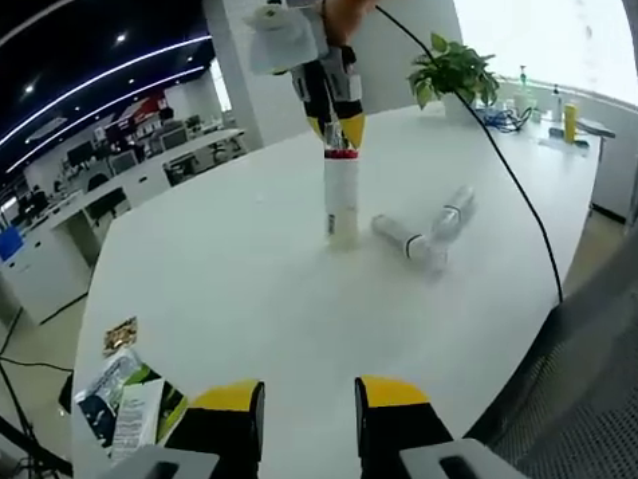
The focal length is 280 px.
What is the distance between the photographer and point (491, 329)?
0.222 meters

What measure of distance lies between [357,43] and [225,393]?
134.25 inches

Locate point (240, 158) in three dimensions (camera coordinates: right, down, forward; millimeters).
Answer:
(-321, -335, 1108)

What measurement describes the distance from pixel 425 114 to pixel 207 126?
4.512m

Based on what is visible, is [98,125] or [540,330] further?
[98,125]

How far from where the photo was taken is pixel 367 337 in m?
0.253

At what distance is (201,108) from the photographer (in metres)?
5.030

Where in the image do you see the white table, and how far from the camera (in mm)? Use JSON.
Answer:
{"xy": [239, 302], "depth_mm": 334}

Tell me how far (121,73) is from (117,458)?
621.9 centimetres

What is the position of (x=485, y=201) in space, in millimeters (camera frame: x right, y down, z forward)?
(283, -66, 417)

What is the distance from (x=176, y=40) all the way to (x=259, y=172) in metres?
4.717

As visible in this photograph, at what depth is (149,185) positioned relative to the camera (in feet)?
6.731

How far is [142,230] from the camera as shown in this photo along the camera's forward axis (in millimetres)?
666

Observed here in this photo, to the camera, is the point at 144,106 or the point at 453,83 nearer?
the point at 453,83

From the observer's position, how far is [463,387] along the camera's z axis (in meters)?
0.184

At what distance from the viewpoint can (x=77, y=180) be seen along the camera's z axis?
3591 millimetres

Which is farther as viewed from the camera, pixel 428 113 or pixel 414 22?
pixel 414 22

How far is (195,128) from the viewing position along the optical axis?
180.92 inches
